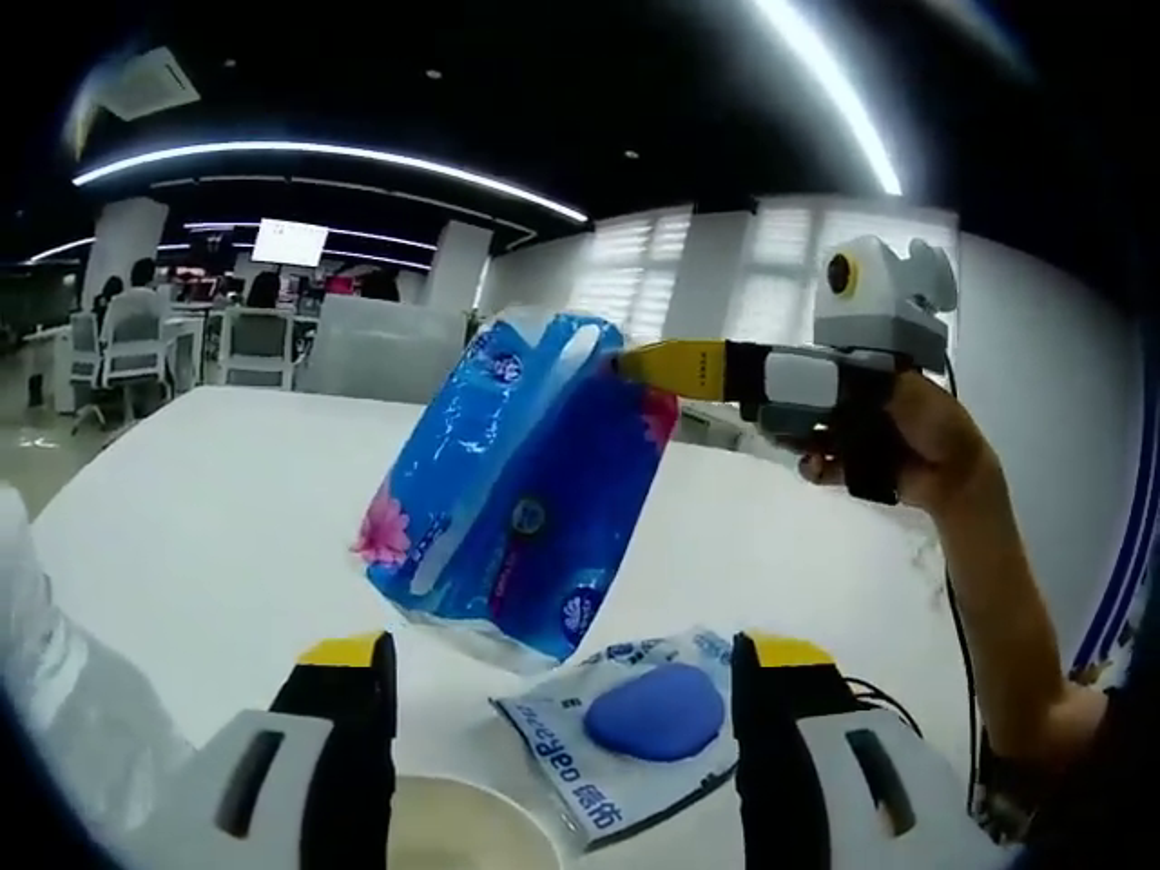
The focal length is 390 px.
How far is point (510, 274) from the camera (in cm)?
550.1
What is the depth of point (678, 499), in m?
0.70
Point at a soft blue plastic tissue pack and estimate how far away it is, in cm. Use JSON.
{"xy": [504, 508], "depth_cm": 12.7}
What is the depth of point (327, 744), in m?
0.05
